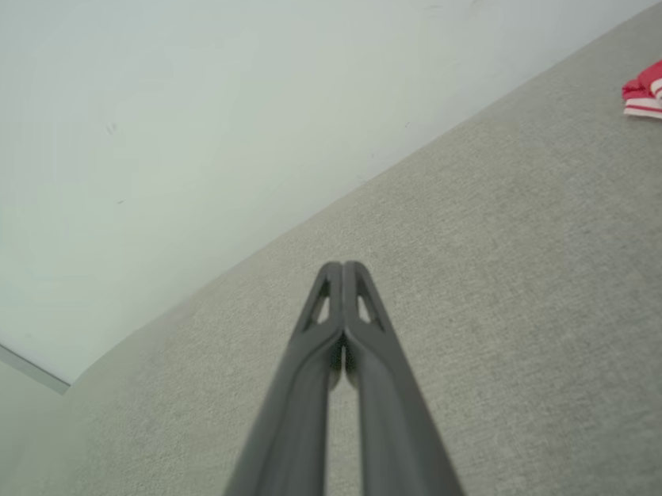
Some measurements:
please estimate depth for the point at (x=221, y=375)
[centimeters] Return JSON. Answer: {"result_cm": 33.9}
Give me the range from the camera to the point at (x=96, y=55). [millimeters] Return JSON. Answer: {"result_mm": 580}
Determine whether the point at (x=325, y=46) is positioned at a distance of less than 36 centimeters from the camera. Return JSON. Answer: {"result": false}
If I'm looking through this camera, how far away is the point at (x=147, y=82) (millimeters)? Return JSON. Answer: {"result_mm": 596}
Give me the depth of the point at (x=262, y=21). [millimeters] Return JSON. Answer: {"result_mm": 538}
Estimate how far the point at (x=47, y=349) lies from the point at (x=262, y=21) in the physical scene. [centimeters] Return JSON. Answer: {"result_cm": 98.4}
